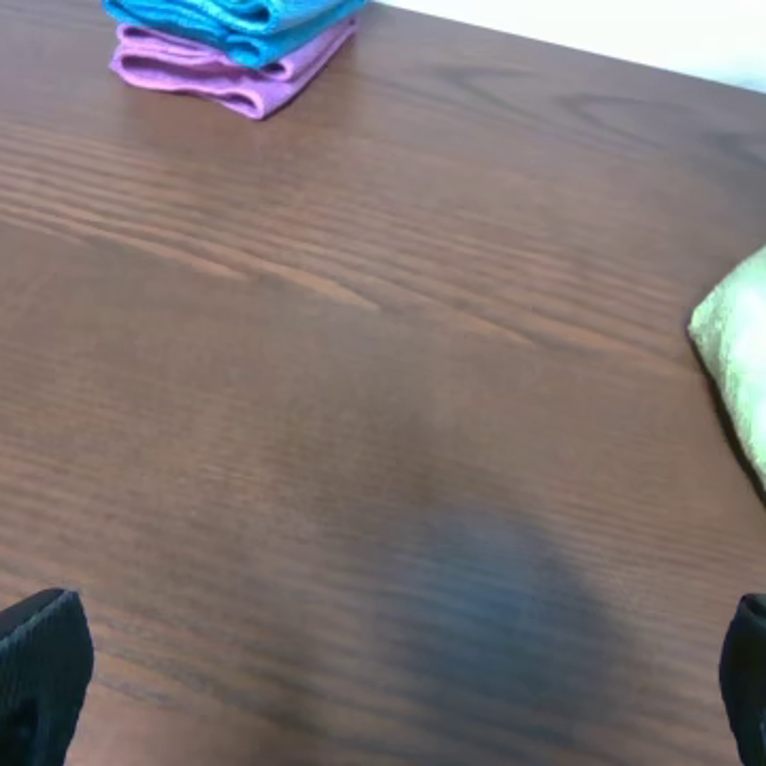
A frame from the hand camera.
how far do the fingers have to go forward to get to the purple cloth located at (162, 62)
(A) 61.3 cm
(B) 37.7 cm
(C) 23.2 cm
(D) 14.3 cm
(B) 37.7 cm
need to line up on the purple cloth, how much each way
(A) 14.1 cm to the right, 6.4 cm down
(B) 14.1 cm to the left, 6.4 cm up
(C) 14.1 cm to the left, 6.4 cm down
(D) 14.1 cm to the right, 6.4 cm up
(B) 14.1 cm to the left, 6.4 cm up
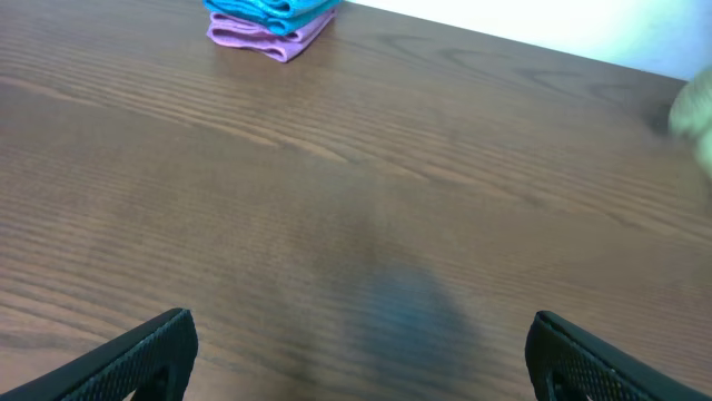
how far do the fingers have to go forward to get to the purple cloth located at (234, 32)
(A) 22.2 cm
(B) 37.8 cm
(B) 37.8 cm
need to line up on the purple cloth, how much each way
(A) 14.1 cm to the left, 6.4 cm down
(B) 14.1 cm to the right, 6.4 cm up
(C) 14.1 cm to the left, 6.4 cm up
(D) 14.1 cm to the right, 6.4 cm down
(C) 14.1 cm to the left, 6.4 cm up
